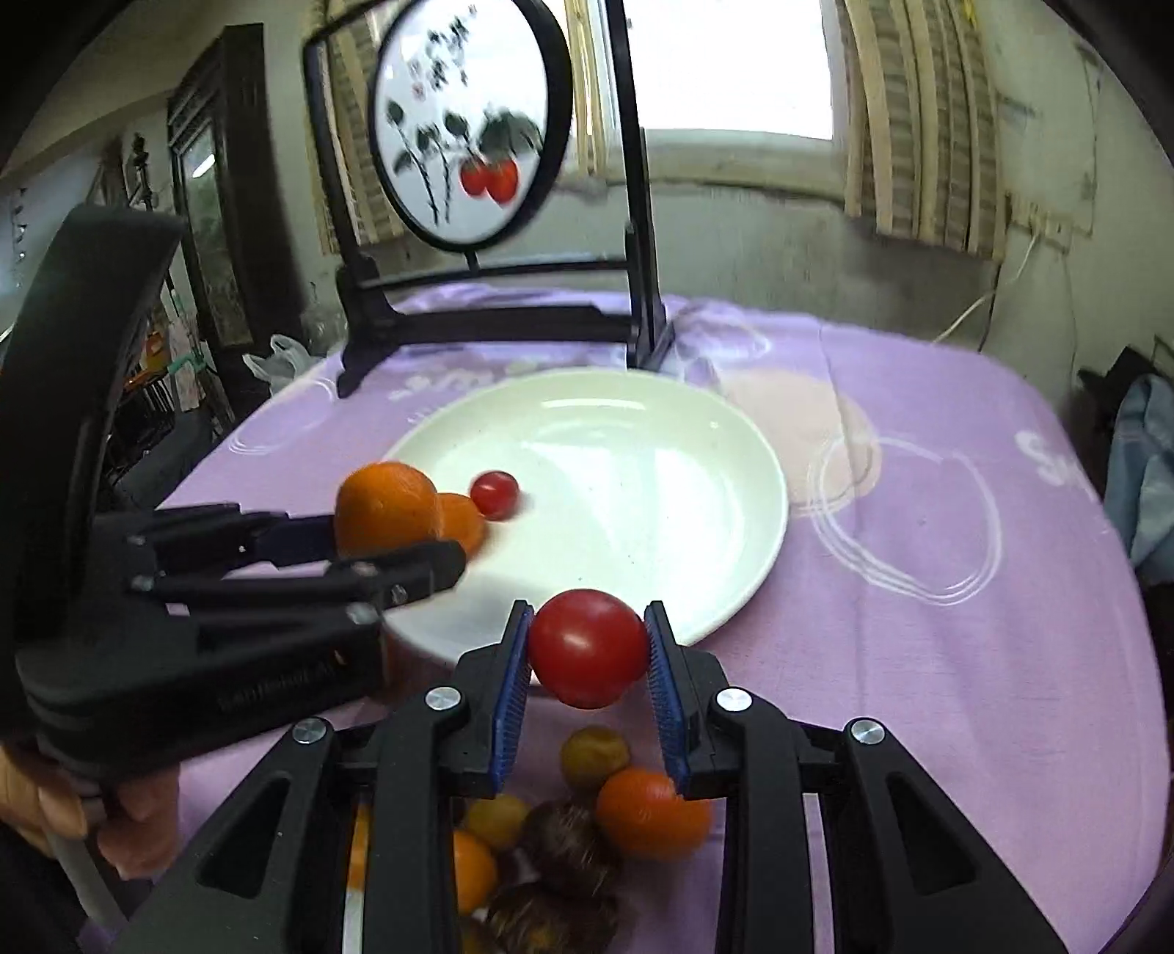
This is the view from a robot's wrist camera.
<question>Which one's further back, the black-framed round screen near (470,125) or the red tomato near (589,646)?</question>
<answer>black-framed round screen</answer>
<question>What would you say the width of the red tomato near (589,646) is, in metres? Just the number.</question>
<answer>0.029</answer>
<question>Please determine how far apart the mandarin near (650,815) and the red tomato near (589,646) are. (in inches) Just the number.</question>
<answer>3.1</answer>
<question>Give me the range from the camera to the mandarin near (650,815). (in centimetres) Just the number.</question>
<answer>12.4</answer>
